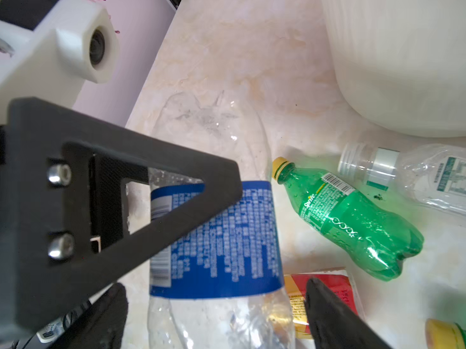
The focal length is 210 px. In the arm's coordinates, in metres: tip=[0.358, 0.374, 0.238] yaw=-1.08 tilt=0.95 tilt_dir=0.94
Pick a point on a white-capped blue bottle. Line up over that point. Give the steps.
White-capped blue bottle: at (237, 319)
Going straight down, the gripper lands at: (212, 291)
Gap right in the image ≈ 0.014 m
Gap up in the image ≈ -0.008 m
Image right, in the arm's axes = (cos(yaw), sin(yaw)) = (cos(-1.08), sin(-1.08)) = (0.471, -0.882)
Image up, in the arm's axes = (-sin(yaw), cos(yaw)) = (0.882, 0.471)
Move = gap right × image right + gap up × image up = 0.014 × (0.471, -0.882) + (-0.008) × (0.882, 0.471) = (0.000, -0.016) m
Target = tip + move = (0.358, 0.374) + (0.000, -0.016) = (0.358, 0.358) m
Length of the move = √(0.000² + (-0.016)²) = 0.016 m
Lined up before moving (within 0.02 m)? 0.016 < 0.02, so yes
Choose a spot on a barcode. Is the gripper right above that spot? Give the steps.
Barcode: at (329, 178)
Going straight down, the gripper lands at: (212, 291)
Gap right in the image ≈ 0.049 m
Gap up in the image ≈ 0.087 m
Image right, in the arm's axes = (cos(yaw), sin(yaw)) = (cos(-1.08), sin(-1.08)) = (0.471, -0.882)
Image up, in the arm's axes = (-sin(yaw), cos(yaw)) = (0.882, 0.471)
Move = gap right × image right + gap up × image up = 0.049 × (0.471, -0.882) + 0.087 × (0.882, 0.471) = (0.100, -0.002) m
Target = tip + move = (0.358, 0.374) + (0.100, -0.002) = (0.458, 0.372) m
Length of the move = √(0.100² + (-0.002)²) = 0.100 m
Lined up (within 0.02 m)? 0.100 ≥ 0.02, so no
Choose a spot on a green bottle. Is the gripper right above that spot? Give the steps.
Green bottle: at (379, 239)
Going straight down, the gripper lands at: (212, 291)
Gap right in the image ≈ 0.081 m
Gap up in the image ≈ 0.026 m
Image right, in the arm's axes = (cos(yaw), sin(yaw)) = (cos(-1.08), sin(-1.08)) = (0.471, -0.882)
Image up, in the arm's axes = (-sin(yaw), cos(yaw)) = (0.882, 0.471)
Move = gap right × image right + gap up × image up = 0.081 × (0.471, -0.882) + 0.026 × (0.882, 0.471) = (0.061, -0.059) m
Target = tip + move = (0.358, 0.374) + (0.061, -0.059) = (0.419, 0.315) m
Length of the move = √(0.061² + (-0.059)²) = 0.085 m
Lined up (within 0.02 m)? 0.085 ≥ 0.02, so no
